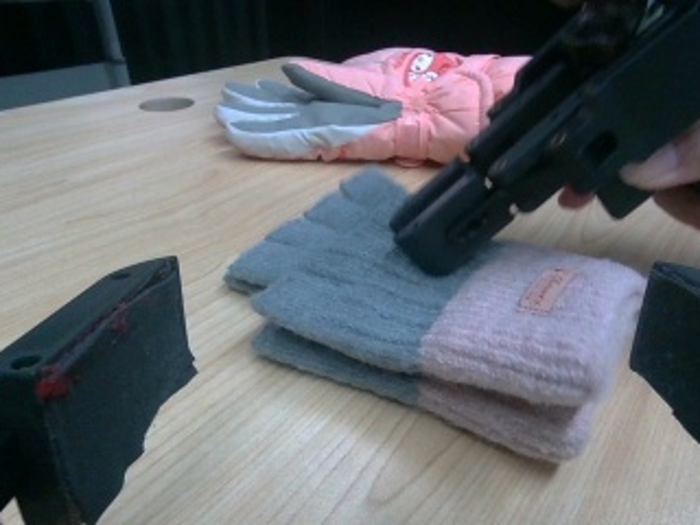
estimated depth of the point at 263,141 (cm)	32.4
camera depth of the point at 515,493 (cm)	13.6
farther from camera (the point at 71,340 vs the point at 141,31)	point at 141,31
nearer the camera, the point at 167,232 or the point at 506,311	point at 506,311
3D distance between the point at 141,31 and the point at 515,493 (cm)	158.3
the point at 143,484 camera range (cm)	13.7
